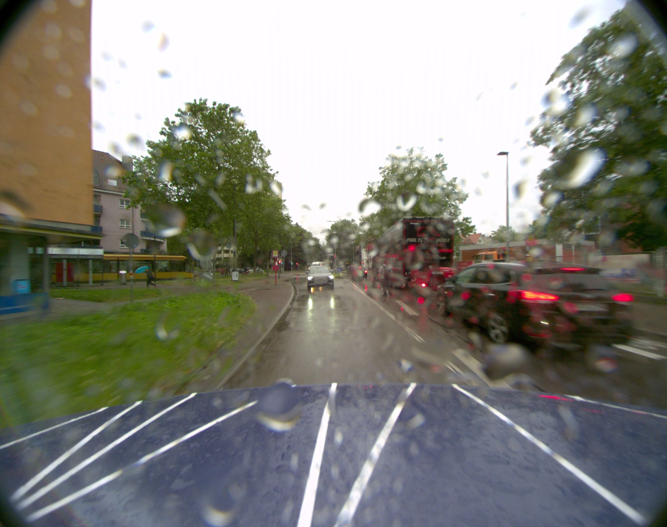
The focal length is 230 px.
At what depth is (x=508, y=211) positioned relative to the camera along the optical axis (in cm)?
1509

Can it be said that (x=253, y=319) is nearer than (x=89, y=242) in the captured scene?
Yes

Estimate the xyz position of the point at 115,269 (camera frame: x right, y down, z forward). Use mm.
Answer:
(-20815, 283, 22218)

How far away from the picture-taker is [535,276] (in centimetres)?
402

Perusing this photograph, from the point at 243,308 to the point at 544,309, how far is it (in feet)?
26.0

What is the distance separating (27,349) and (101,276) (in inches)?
957

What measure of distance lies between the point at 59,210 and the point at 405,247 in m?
13.7

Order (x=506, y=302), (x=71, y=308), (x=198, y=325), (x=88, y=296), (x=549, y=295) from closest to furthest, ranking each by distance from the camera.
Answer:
(x=549, y=295) < (x=506, y=302) < (x=198, y=325) < (x=71, y=308) < (x=88, y=296)

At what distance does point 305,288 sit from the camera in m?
17.7

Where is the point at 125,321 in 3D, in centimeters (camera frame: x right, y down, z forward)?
(-549, 146, 614)

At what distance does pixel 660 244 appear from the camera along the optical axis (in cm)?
968

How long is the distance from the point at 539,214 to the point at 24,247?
2298 cm

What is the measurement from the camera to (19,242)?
7.45 meters

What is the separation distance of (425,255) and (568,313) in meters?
8.30

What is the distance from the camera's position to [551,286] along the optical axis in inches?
150

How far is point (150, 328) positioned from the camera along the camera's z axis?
5.67m

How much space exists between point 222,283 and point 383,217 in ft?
68.8

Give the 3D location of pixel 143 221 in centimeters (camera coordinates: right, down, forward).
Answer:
(-2861, -670, 3498)

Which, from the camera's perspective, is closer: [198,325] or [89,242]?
[198,325]

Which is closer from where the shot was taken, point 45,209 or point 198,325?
point 198,325

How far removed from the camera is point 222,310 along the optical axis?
295 inches

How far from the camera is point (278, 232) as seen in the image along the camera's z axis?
36063 mm

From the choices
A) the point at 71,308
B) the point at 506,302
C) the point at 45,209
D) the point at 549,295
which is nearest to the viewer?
the point at 549,295
